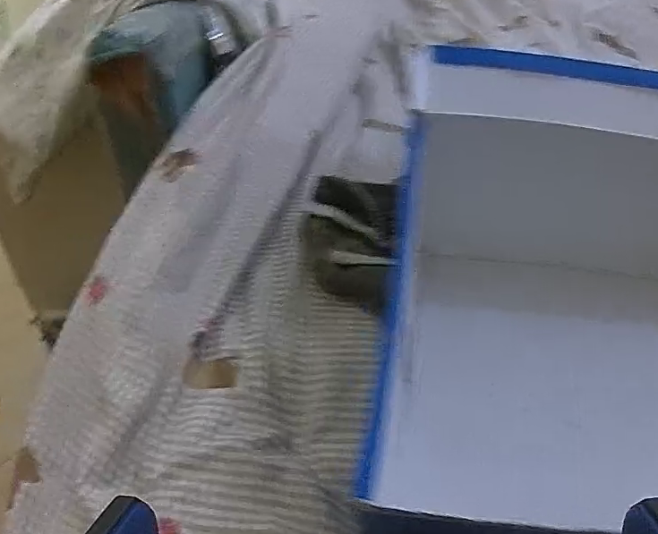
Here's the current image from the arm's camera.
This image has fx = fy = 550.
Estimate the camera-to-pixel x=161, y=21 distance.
52cm
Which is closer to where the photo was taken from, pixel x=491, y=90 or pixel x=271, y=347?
pixel x=271, y=347
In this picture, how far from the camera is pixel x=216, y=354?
39cm
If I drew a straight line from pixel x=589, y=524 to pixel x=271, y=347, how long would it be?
24cm
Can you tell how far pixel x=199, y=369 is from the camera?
38cm
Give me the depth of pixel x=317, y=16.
79cm
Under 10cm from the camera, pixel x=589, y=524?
no
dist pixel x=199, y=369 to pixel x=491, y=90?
37cm
